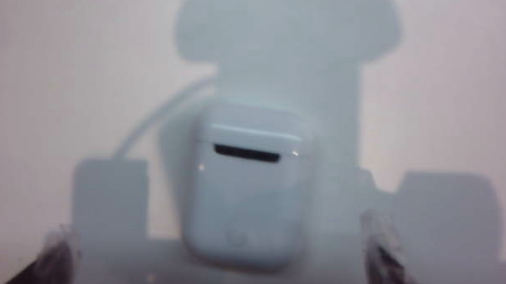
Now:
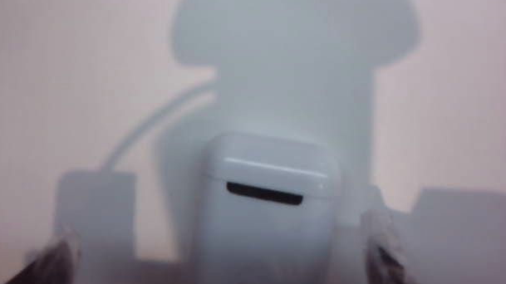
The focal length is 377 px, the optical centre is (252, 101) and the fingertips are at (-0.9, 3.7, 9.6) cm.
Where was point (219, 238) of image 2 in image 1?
[208, 194]
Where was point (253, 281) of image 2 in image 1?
[238, 229]
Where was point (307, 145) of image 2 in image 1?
[285, 113]
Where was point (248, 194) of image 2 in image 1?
[233, 154]
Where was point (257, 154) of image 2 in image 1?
[240, 120]
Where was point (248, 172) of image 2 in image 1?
[233, 135]
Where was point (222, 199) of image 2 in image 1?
[210, 159]
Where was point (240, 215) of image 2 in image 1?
[226, 173]
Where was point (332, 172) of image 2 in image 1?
[306, 135]
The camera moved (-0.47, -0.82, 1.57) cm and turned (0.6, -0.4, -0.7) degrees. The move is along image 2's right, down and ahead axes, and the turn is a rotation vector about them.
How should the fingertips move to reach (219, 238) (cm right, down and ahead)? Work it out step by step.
Match in image 1: (208, 194)
Lens distortion: small
Corrected for the turn = (208, 194) rotated by (-0.6, 0.4, 0.7) degrees = (209, 198)
Disparity in y = 198 - 238 = -40 px
Pixels from centre = 198 - 101 = 97 px
Depth = (focal length * move down - pixels from centre * move ahead) / disparity = (377 * (-0.82) - 97 * 1.57) / (-40) = (-309.14 - 152.29) / (-40) = -461.43 / (-40) = 11.5 cm
Right of the camera = (x - centre x) * depth / focal length = (219 - 252) * 11.5 / 377 = -1.0 cm
Down from the camera = (y - centre y) * depth / focal length = (238 - 101) * 11.5 / 377 = 4.2 cm
Offset = (right, down, depth) - fingertips = (-1.0, 4.2, 11.5) - (-0.9, 3.7, 9.6) = (-0.1, 0.5, 1.9) cm
Between the fingers? maybe
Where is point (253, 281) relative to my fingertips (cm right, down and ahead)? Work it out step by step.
Match in image 1: (238, 229)
Lens distortion: small
Corrected for the turn = (238, 229) rotated by (-0.6, 0.4, 0.7) degrees = (239, 233)
Disparity in y = 233 - 281 = -48 px
Pixels from centre = 233 - 101 = 132 px
Depth = (focal length * move down - pixels from centre * move ahead) / disparity = (377 * (-0.82) - 132 * 1.57) / (-48) = (-309.14 - 207.24) / (-48) = -516.38 / (-48) = 10.8 cm
Right of the camera = (x - centre x) * depth / focal length = (253 - 252) * 10.8 / 377 = 0.0 cm
Down from the camera = (y - centre y) * depth / focal length = (281 - 101) * 10.8 / 377 = 5.2 cm
Offset = (right, down, depth) - fingertips = (0.0, 5.2, 10.8) - (-0.9, 3.7, 9.6) = (0.9, 1.5, 1.2) cm
Between the fingers? no
